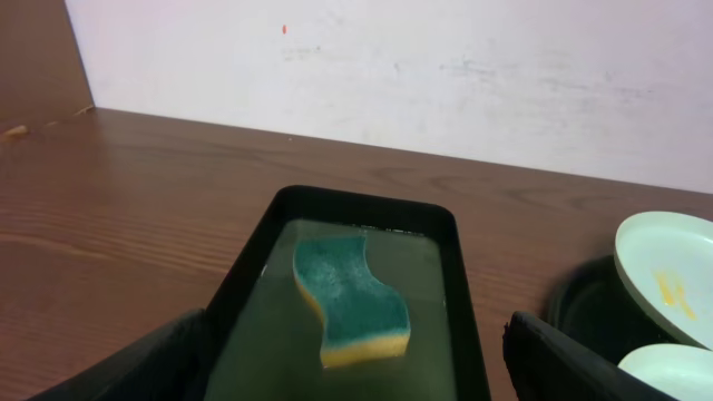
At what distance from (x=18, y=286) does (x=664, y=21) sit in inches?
30.21

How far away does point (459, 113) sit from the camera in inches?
22.22

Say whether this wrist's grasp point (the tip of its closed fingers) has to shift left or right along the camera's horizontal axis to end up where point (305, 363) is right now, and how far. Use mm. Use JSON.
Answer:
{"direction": "left", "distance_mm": 37}

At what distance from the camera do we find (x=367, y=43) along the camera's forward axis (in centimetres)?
52.8

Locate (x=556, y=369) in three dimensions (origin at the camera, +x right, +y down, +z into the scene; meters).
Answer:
(0.040, 0.034, 0.072)

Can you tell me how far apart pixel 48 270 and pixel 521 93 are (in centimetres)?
60.2

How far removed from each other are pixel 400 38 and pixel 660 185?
0.48m

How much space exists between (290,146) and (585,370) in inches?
21.48

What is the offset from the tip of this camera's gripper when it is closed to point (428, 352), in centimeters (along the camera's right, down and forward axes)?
(5.3, 8.1, 17.9)

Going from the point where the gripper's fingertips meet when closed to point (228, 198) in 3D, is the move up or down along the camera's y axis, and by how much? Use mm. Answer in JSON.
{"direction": "up", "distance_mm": 37}

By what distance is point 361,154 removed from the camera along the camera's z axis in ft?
1.89

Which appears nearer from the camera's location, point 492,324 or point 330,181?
point 492,324

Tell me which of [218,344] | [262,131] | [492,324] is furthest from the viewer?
[262,131]

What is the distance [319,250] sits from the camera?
0.32m

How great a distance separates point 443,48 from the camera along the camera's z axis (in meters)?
0.52

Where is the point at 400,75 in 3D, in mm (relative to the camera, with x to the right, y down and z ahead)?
(61, -191, 546)

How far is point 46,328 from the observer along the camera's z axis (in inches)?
10.28

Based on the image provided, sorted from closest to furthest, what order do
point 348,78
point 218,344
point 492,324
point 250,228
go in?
1. point 218,344
2. point 492,324
3. point 250,228
4. point 348,78

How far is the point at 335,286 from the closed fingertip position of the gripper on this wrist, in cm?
19.3

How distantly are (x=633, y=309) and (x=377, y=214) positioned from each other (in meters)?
0.26

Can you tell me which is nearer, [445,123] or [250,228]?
[250,228]

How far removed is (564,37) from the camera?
1.622 feet

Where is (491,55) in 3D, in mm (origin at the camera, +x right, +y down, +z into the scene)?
(189, -210, 517)

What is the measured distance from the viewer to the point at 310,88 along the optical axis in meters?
0.57

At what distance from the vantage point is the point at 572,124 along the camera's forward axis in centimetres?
55.2

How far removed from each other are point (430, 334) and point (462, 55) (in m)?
0.41
